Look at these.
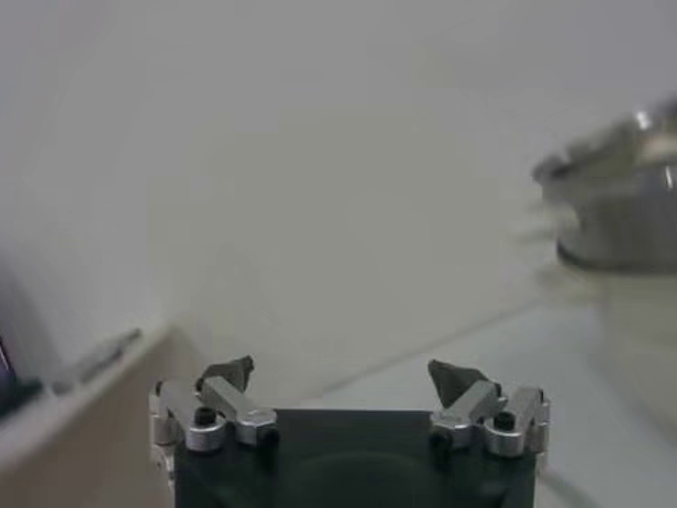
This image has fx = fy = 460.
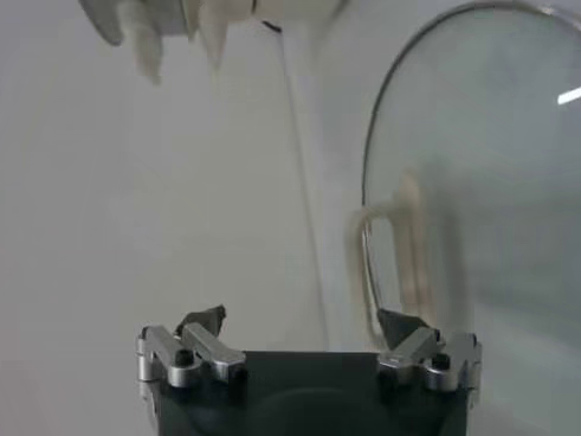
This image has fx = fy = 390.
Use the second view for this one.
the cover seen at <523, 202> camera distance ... 8.0 in.
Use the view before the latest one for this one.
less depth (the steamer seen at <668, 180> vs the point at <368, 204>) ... The steamer seen at <668, 180>.
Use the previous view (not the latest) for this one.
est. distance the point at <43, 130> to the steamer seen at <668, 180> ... 29.6 in.
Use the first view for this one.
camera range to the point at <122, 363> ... 20.7 in.
